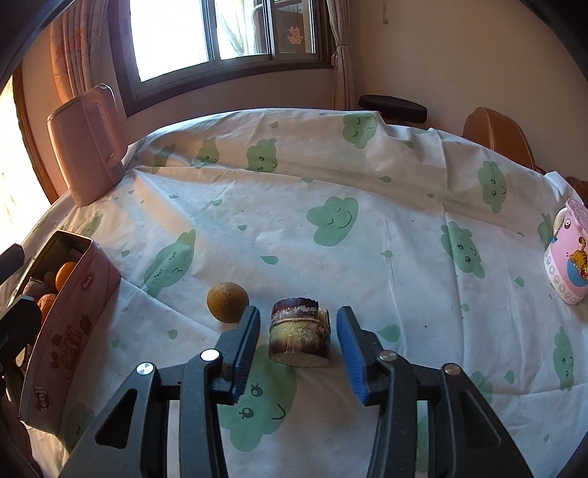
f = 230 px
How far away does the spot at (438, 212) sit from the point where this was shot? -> approximately 19.6 cm
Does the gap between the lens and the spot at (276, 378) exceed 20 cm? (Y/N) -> N
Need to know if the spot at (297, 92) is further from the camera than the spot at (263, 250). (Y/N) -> Y
